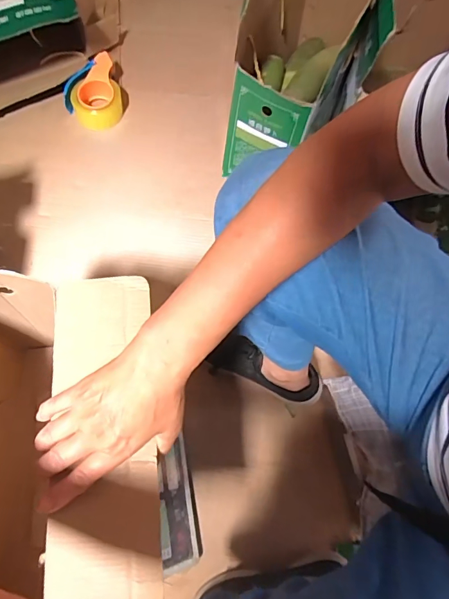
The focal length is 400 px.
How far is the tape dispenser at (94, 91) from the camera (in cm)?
93.0
